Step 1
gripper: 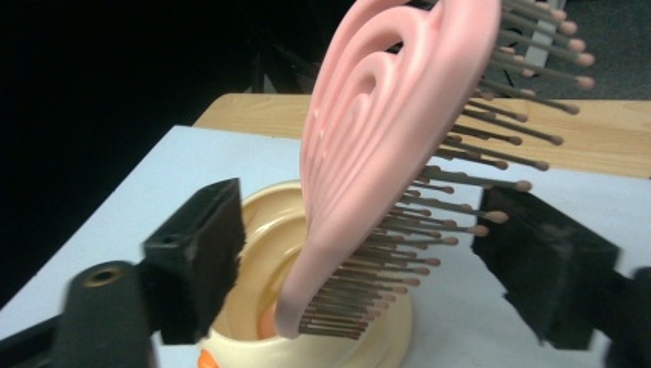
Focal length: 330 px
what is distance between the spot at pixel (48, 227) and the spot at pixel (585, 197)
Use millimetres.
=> 1147 millimetres.
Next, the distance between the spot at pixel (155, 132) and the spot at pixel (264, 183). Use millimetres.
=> 919 millimetres.
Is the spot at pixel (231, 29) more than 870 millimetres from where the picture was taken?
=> Yep.
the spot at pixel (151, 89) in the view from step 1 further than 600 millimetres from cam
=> Yep.
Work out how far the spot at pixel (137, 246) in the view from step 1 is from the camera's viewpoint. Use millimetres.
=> 350 millimetres.
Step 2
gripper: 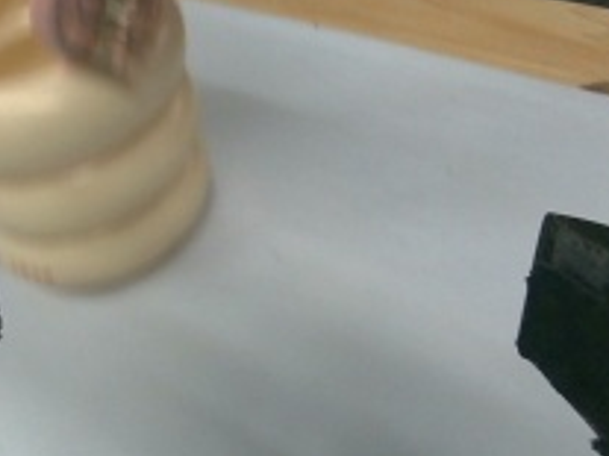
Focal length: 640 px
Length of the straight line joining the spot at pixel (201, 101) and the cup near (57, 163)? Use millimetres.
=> 136 millimetres.
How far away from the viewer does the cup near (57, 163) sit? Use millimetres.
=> 187 millimetres.
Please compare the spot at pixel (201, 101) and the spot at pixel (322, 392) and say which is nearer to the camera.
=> The spot at pixel (322, 392).
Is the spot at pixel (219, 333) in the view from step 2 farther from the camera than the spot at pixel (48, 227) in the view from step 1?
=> Nope.
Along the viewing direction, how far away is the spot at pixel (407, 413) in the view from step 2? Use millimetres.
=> 217 millimetres.
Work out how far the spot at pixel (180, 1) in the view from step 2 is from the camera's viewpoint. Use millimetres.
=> 372 millimetres.
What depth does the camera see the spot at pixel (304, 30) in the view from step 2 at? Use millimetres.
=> 348 millimetres.
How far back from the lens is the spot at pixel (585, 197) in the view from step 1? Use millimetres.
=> 215 millimetres.
